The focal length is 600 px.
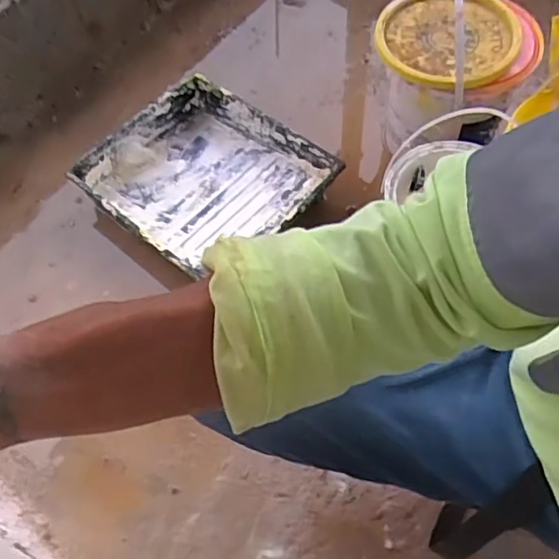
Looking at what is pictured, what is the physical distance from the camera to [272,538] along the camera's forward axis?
2.314ft

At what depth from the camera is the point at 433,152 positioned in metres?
0.722

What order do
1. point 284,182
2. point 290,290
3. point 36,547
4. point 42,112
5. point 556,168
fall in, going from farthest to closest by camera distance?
point 42,112 > point 284,182 > point 36,547 > point 290,290 > point 556,168

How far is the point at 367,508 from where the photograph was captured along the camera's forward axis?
71.5 cm

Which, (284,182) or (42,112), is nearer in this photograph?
(284,182)

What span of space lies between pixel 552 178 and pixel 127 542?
0.668m

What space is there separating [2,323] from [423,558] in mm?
652

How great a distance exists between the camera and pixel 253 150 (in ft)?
3.236

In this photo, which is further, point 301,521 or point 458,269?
point 301,521

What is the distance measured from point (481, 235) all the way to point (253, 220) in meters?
0.649

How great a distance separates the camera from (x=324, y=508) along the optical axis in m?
0.718

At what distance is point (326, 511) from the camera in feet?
2.350

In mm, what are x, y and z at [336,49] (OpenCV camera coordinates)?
(106, -424, 1100)

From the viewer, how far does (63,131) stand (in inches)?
41.60

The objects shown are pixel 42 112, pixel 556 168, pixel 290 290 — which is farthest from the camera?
pixel 42 112

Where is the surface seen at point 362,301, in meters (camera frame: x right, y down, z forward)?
(0.039, 0.010, 0.282)

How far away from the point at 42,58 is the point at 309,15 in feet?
1.597

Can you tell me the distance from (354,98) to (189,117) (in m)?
0.292

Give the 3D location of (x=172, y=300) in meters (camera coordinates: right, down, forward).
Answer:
(-0.048, 0.009, 0.267)

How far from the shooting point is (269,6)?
1144mm

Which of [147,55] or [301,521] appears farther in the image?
[147,55]

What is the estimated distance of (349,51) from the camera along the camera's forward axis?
1.106m

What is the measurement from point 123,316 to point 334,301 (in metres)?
0.095
